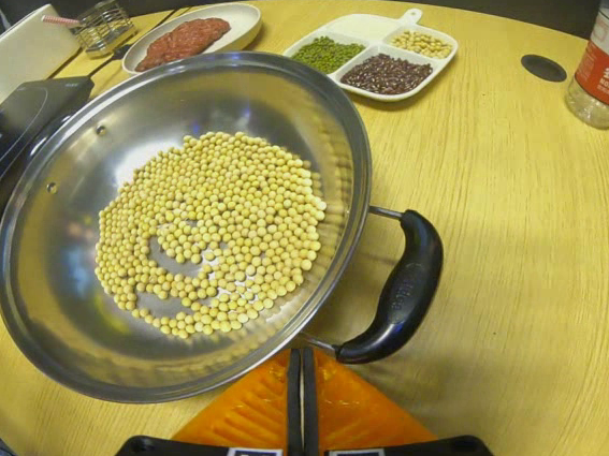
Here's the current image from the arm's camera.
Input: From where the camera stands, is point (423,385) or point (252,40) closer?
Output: Point (423,385)
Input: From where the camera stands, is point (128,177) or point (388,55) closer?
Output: Point (128,177)
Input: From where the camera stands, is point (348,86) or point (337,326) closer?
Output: Point (337,326)
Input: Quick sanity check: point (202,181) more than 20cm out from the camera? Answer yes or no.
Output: Yes
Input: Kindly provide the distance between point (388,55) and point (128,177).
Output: 28.2cm
